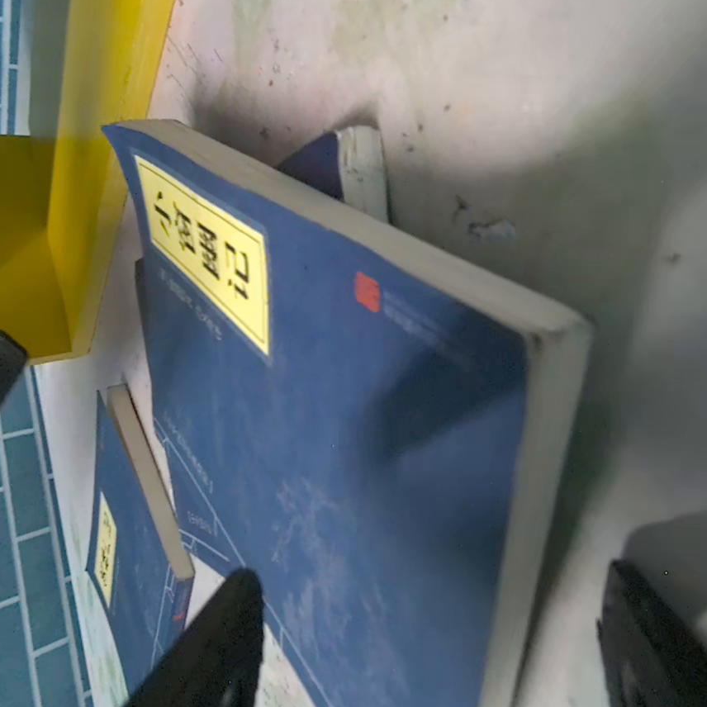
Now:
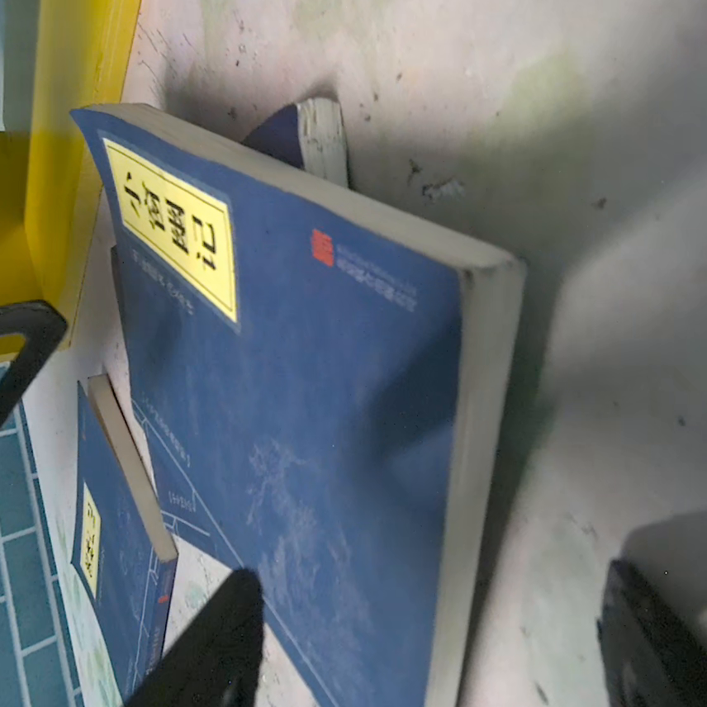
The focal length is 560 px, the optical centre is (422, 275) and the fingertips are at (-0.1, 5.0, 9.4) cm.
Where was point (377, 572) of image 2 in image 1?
[415, 632]
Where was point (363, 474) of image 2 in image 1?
[403, 530]
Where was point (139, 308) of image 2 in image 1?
[162, 324]
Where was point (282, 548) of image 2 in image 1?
[309, 590]
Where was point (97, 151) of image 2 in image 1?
[128, 168]
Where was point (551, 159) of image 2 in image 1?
[616, 206]
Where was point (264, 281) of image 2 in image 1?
[301, 318]
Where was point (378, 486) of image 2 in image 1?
[421, 547]
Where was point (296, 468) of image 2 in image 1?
[328, 512]
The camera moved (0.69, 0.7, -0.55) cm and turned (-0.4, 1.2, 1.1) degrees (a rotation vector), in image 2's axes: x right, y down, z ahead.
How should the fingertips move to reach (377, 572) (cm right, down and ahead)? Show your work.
In image 1: (415, 632)
Lens distortion: small
Corrected for the turn = (415, 632) rotated by (0.4, -1.2, -1.1) degrees = (410, 627)
Disparity in y = 627 - 572 = 55 px
Pixels from centre = 627 - 275 = 352 px
Depth = (focal length · move down - pixels from centre · move ahead) / disparity = (560 · 0.7 - 352 · (-0.55)) / 55 = (392 - (-193.6)) / 55 = 585.6 / 55 = 10.6 cm
Right of the camera ≈ -0.9 cm
Down from the camera ≈ 5.3 cm
From the fingertips = (right, down, depth) - fingertips = (-0.9, 5.3, 10.6) - (-0.1, 5.0, 9.4) = (-0.8, 0.3, 1.2) cm
Is that point where the fingertips would close? maybe
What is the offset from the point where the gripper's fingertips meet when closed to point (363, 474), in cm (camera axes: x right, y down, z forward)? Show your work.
In image 1: (403, 530)
Lens distortion: small
Corrected for the turn = (403, 530) rotated by (0.4, -1.2, -1.1) degrees = (396, 526)
Disparity in y = 526 - 474 = 52 px
Pixels from centre = 526 - 275 = 251 px
Depth = (focal length · move down - pixels from centre · move ahead) / disparity = (560 · 0.7 - 251 · (-0.55)) / 52 = (392 - (-138.05)) / 52 = 530.05 / 52 = 10.2 cm
Right of the camera ≈ -1.1 cm
Down from the camera ≈ 3.4 cm
From the fingertips = (right, down, depth) - fingertips = (-1.1, 3.4, 10.2) - (-0.1, 5.0, 9.4) = (-1.0, -1.6, 0.8) cm
Is that point where the fingertips would close? maybe
